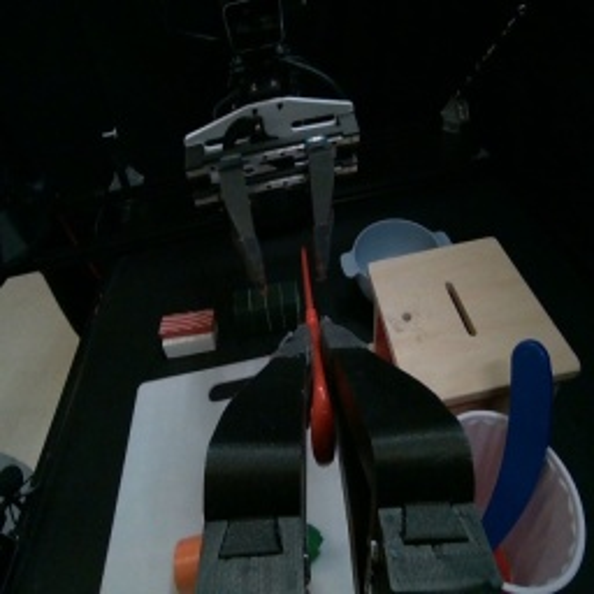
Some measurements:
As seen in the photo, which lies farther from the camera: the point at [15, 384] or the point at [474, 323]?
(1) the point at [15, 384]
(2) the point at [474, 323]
1

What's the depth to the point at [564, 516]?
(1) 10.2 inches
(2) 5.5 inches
1

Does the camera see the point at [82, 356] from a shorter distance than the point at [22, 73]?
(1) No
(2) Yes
2

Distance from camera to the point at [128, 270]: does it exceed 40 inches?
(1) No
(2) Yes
1

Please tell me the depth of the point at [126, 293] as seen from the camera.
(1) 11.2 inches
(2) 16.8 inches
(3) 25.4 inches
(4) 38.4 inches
3

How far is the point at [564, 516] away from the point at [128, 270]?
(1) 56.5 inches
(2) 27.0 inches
2

